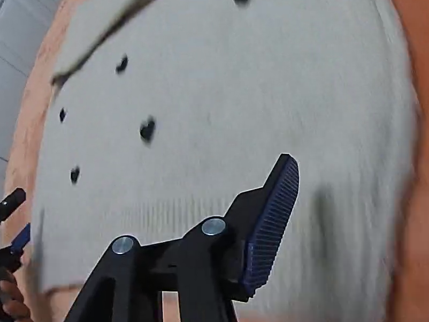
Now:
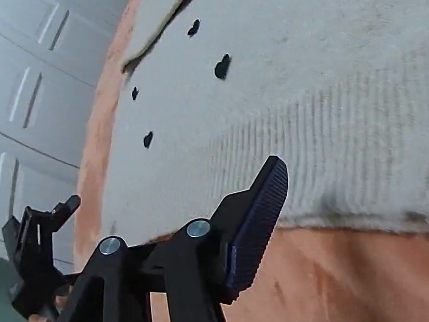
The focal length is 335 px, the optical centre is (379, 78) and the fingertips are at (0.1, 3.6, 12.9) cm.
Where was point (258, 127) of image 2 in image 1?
[183, 212]
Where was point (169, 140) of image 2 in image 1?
[96, 186]
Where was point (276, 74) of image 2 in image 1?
[200, 161]
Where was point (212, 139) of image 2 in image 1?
[139, 206]
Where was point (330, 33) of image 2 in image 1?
[254, 130]
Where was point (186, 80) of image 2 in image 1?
[112, 125]
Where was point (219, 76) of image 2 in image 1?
[144, 137]
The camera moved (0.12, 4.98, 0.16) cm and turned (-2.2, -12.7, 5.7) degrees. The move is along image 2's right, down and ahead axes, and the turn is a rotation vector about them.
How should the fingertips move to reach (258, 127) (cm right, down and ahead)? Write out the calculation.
In image 1: (183, 212)
Lens distortion: too large to triangulate
Depth ≈ 18.1 cm
Right of the camera ≈ -6.9 cm
Down from the camera ≈ 2.8 cm
Offset = (right, down, depth) − fingertips = (-6.9, 2.8, 18.1) − (0.1, 3.6, 12.9) = (-7.0, -0.8, 5.2) cm
Between the fingers? no
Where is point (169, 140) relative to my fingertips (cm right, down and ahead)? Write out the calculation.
In image 1: (96, 186)
Lens distortion: too large to triangulate
Depth ≈ 24.5 cm
Right of the camera ≈ -18.2 cm
Down from the camera ≈ 5.3 cm
Offset = (right, down, depth) − fingertips = (-18.2, 5.3, 24.5) − (0.1, 3.6, 12.9) = (-18.3, 1.7, 11.6) cm
Between the fingers? no
